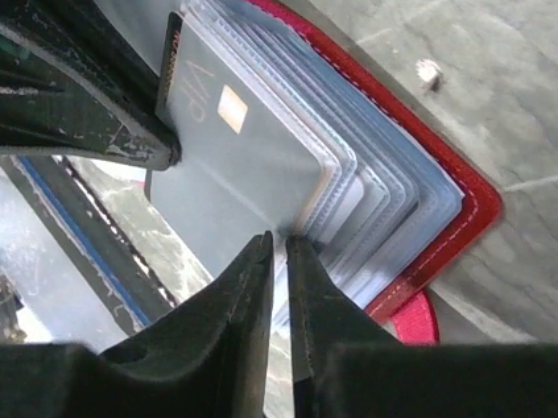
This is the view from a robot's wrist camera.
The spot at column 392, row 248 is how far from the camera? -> The camera is 13.4 centimetres from the spot at column 392, row 248.
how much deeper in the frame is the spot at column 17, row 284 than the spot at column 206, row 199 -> The spot at column 17, row 284 sits 55.6 centimetres further back.
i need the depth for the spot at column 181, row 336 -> That's 8.3 centimetres.
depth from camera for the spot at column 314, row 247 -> The spot at column 314, row 247 sits about 14.4 centimetres away.
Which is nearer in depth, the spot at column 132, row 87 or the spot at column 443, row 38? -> Closer: the spot at column 443, row 38
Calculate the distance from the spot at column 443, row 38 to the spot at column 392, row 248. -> Straight line: 5.0 centimetres.
